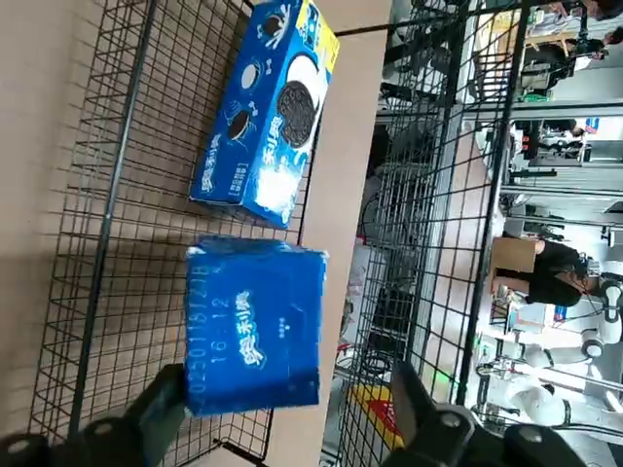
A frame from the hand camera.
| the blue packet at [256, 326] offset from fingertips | 0.011 meters left, 0.025 meters up, 0.021 meters back. |
